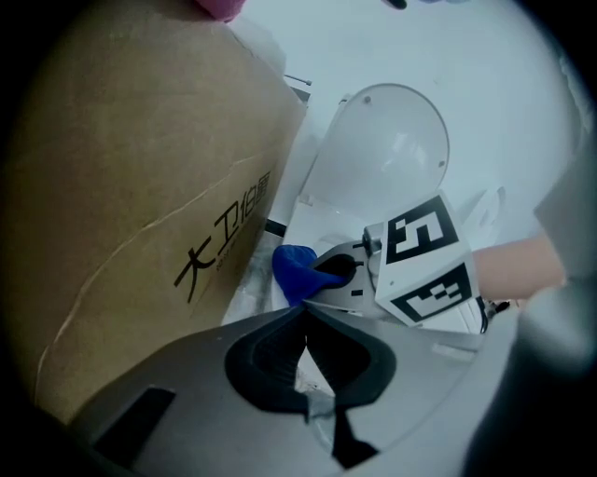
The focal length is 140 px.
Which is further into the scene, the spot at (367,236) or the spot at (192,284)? Of the spot at (367,236) and the spot at (192,284), the more distant from the viewpoint is the spot at (192,284).
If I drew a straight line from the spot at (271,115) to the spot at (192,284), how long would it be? The estimated distance from the spot at (192,284) to the spot at (271,115) is 0.287m.
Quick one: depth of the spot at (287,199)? Seen from the camera, the spot at (287,199) lies at a depth of 0.699m.
